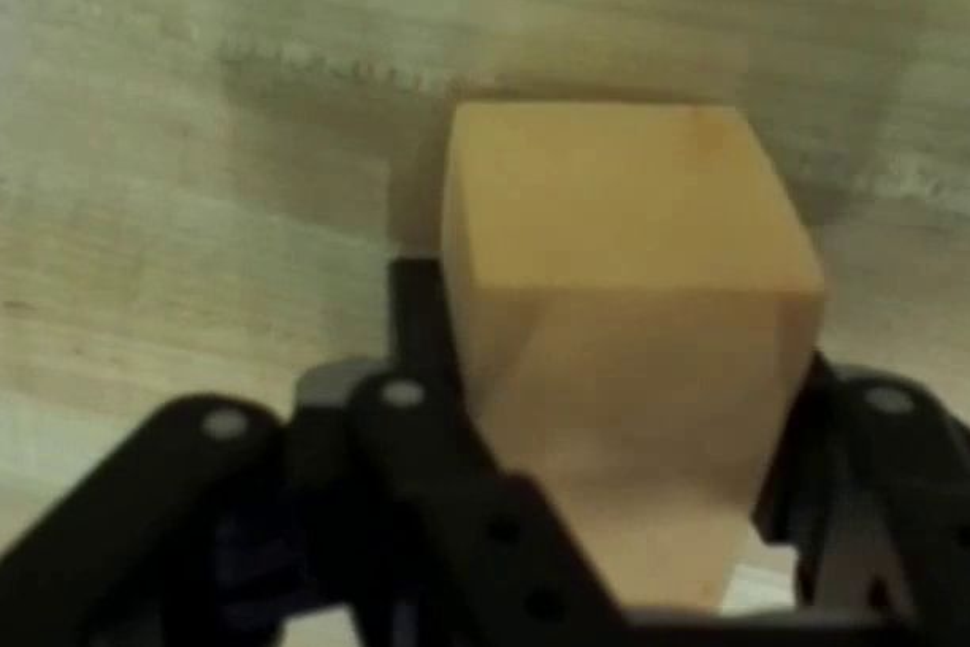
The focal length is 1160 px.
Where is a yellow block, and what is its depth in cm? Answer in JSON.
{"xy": [631, 262], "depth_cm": 12.4}
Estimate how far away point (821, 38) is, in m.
0.144
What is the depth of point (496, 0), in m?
0.147
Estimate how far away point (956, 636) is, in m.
0.083
